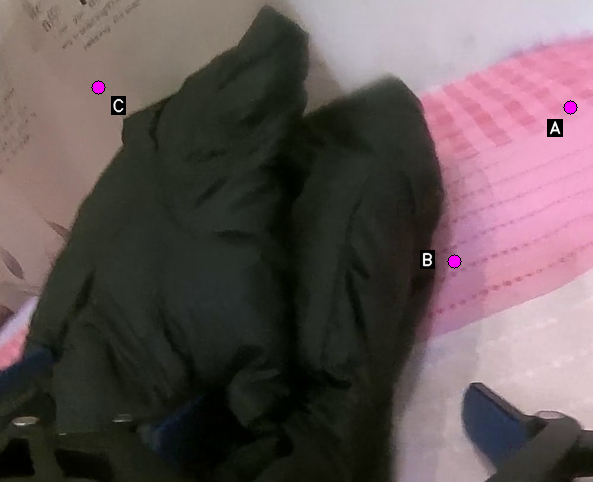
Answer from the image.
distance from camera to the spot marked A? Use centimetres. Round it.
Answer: ~23cm
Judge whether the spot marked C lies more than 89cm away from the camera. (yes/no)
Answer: no
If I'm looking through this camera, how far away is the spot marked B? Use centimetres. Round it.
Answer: ~19cm
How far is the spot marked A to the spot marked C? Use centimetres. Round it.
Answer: ~47cm
